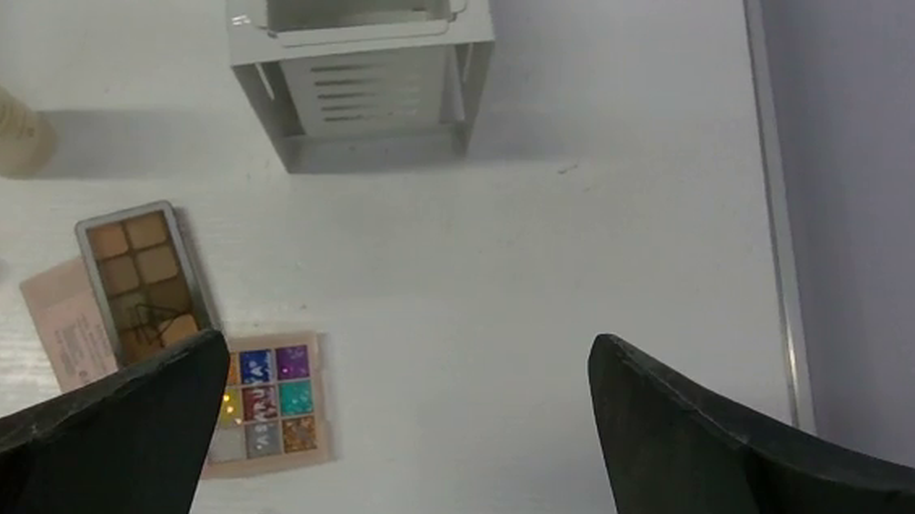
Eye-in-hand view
> Would the hand remain short of the white grid-sided organizer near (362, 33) following a 340 mm forward move along its axis? (Y/N)
N
> Would lining up on the white grid-sided organizer mean heading right? (Y/N)
N
